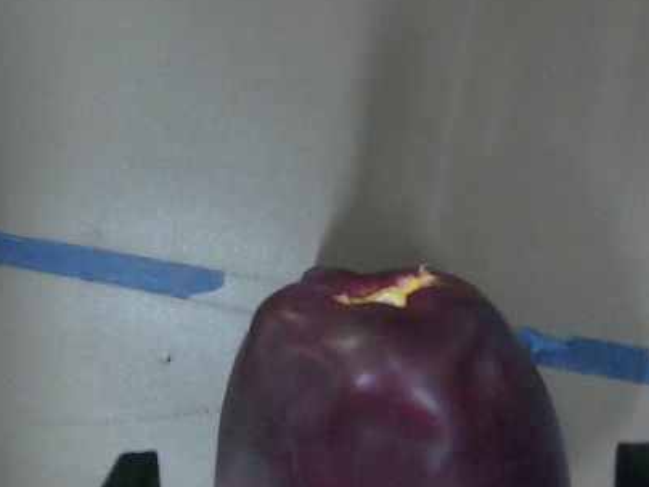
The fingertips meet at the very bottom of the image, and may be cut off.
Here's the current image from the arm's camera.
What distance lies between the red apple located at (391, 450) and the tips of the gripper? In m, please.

0.026 m in a straight line.

